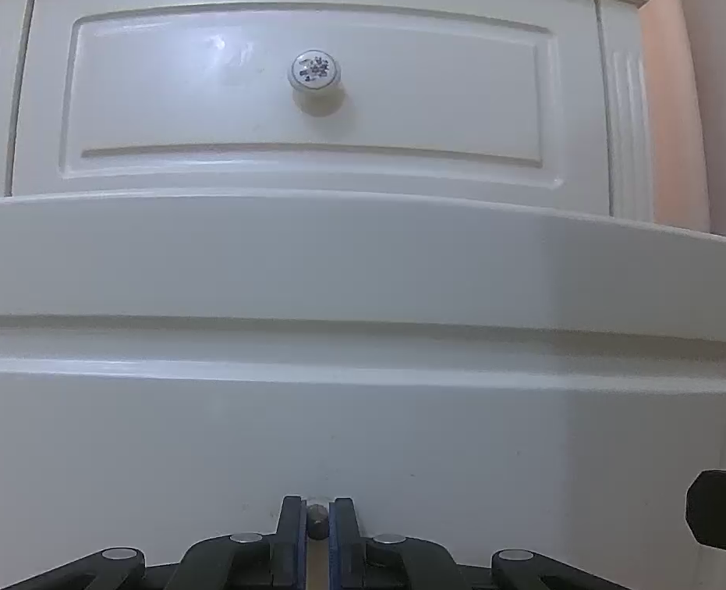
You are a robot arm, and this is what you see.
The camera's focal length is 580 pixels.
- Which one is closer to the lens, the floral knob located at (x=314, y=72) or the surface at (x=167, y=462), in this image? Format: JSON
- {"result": "surface at (x=167, y=462)"}
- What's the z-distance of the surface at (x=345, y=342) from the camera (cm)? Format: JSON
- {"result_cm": 14.8}
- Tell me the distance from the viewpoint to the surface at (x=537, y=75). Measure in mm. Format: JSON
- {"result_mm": 365}
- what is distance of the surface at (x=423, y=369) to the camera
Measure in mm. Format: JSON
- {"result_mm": 151}
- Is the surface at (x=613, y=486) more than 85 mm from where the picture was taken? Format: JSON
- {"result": true}
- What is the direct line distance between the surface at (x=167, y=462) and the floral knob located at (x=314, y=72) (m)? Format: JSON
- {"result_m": 0.278}
